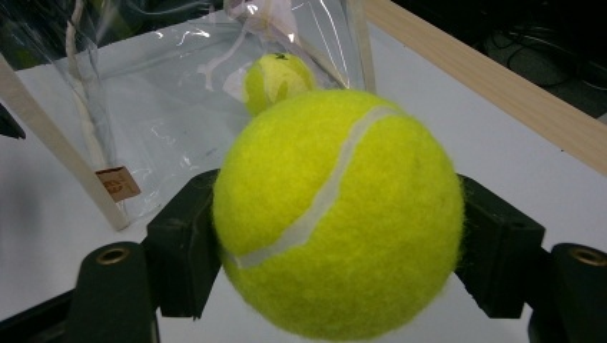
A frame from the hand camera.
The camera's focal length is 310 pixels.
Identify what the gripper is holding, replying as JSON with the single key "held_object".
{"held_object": "tennis ball"}
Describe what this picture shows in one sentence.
A black gripper holds a yellow-green tennis ball above a white surface with a wood-coloured edge, with a clear plastic bag and a smaller round yellow-green object behind it.
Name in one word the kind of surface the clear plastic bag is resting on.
table
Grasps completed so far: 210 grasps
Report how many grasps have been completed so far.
210 grasps
Order the spot at pixel (365, 143) and the spot at pixel (284, 49) by distance to the camera: which is closest?
The spot at pixel (365, 143).
